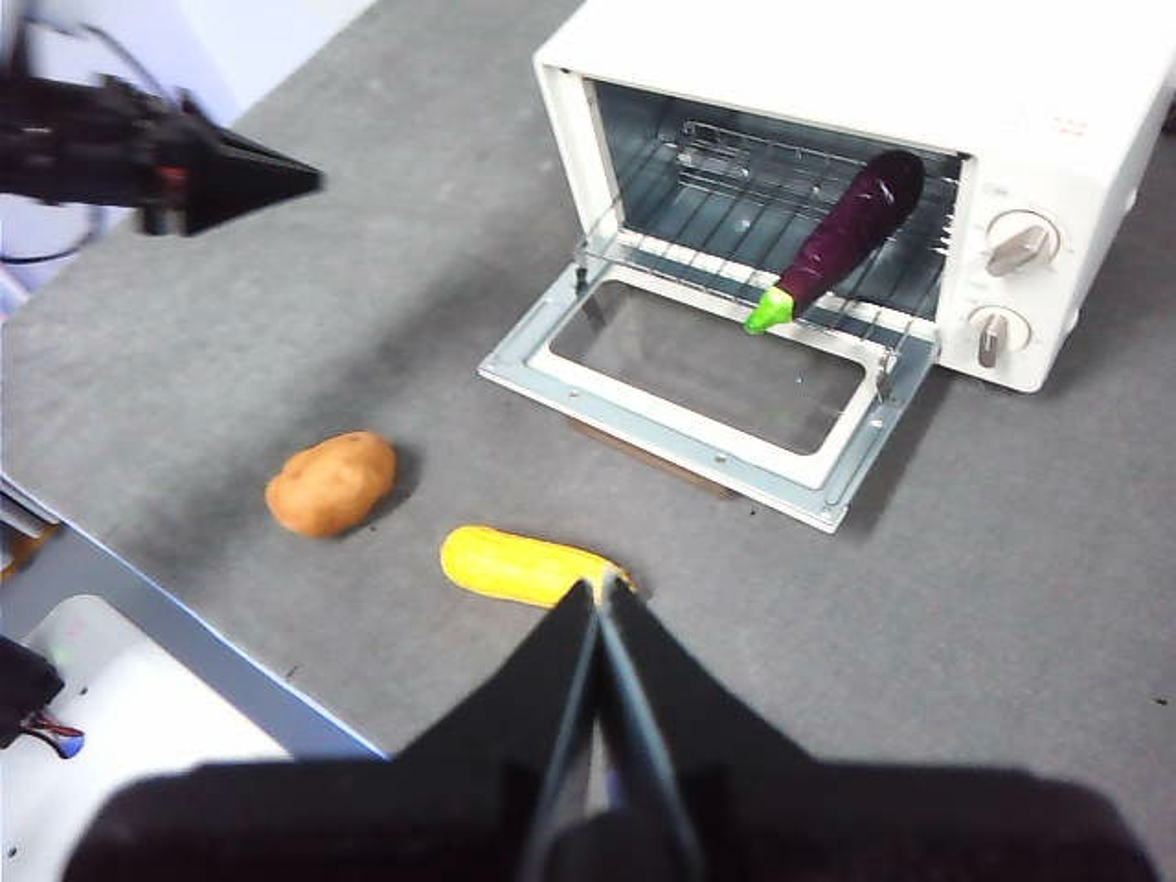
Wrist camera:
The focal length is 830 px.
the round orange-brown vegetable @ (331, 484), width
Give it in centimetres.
Close to 6.5 cm.
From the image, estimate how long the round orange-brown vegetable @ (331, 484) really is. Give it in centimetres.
Maybe 9.5 cm.
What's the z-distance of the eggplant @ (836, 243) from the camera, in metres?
The eggplant @ (836, 243) sits about 0.533 m away.
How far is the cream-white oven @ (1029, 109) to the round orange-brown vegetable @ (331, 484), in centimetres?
Just about 48.5 cm.
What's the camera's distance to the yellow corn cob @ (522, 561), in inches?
The yellow corn cob @ (522, 561) sits about 21.0 in away.
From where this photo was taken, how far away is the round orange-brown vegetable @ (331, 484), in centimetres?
Approximately 58.4 cm.
